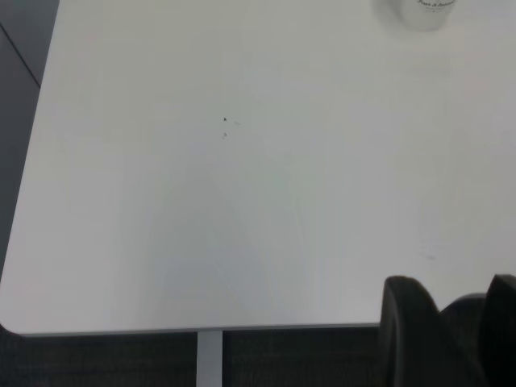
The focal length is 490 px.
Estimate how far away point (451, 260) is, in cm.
48.3
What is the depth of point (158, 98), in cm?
57.8
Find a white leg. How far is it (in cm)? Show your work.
Position in the image: (210, 359)
Edge pixels: (197, 358), (222, 358)
Size in pixels = 222 - 197 = 25 px
Physical size ≈ 5.8 cm
Distance = focal length × physical size / size in pixels = 490 × 5.8 / 25 = 113.7 cm
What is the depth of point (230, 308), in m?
0.466
